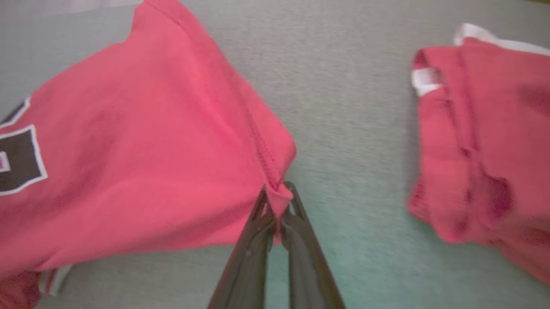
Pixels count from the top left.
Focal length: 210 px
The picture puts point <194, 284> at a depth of 14 cm.
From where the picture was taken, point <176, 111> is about 15 cm away.
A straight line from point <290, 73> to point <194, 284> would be 18 cm long.
